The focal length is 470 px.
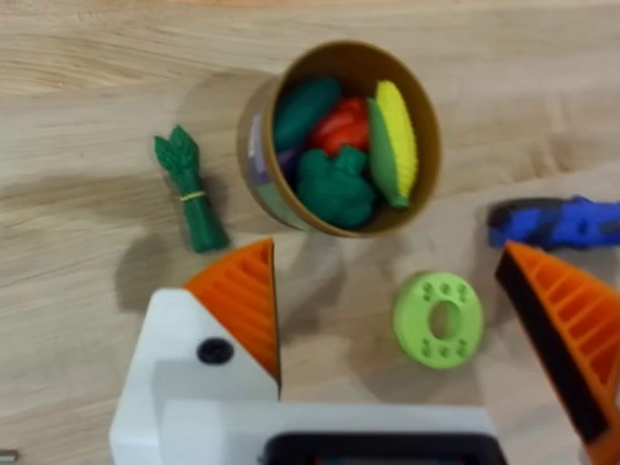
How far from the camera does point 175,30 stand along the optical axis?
38.6 centimetres

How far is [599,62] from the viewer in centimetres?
57.4

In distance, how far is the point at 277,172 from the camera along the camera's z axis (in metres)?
0.321

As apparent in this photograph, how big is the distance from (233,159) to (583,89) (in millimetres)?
422

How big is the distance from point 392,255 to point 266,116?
19.7 cm

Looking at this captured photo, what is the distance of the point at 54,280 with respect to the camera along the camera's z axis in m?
0.340

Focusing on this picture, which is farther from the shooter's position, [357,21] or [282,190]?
[357,21]

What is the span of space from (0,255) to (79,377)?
0.352 ft

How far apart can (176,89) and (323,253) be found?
189 mm

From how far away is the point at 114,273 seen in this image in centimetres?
35.6

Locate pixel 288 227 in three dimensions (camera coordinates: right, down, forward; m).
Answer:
(-0.019, -0.004, 0.415)

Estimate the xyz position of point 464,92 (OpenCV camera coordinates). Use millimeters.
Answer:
(158, -144, 497)

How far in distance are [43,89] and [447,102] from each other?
370mm

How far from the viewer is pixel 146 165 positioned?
371 millimetres

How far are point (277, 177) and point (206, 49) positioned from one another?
0.152 meters

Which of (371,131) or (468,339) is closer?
(371,131)

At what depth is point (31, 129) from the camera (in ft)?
1.117

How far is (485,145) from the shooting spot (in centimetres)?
50.3

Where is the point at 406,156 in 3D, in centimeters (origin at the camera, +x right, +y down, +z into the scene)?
(7.2, -5.7, 36.2)

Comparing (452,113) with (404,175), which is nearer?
(404,175)

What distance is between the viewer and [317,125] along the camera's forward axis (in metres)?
0.363
